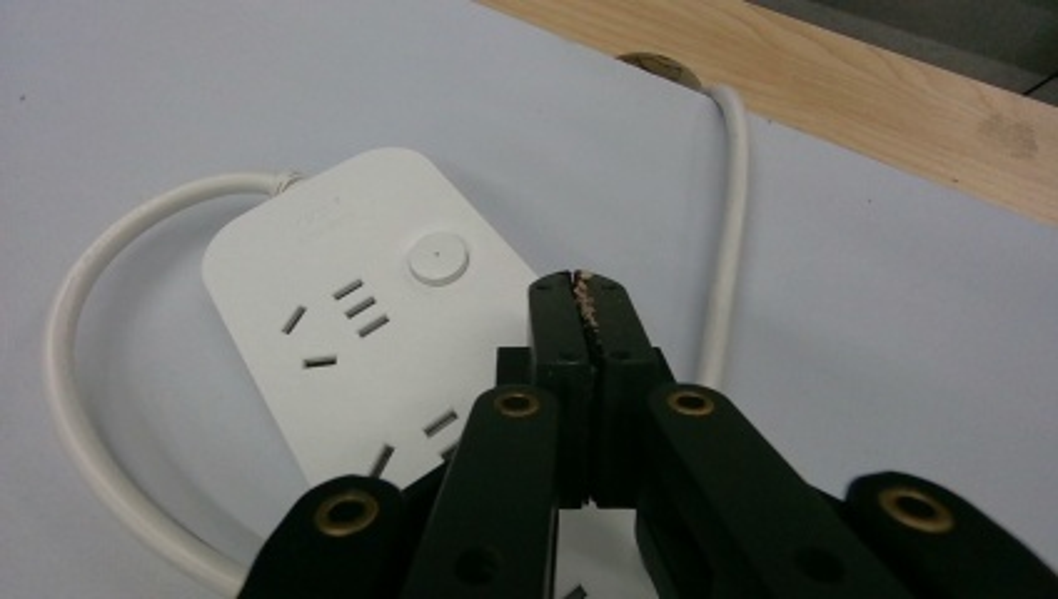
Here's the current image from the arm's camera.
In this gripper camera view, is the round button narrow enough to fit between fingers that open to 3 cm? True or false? true
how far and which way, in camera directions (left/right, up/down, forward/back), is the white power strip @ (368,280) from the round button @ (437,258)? 1.7 cm to the left, 0.6 cm down, 0.1 cm back
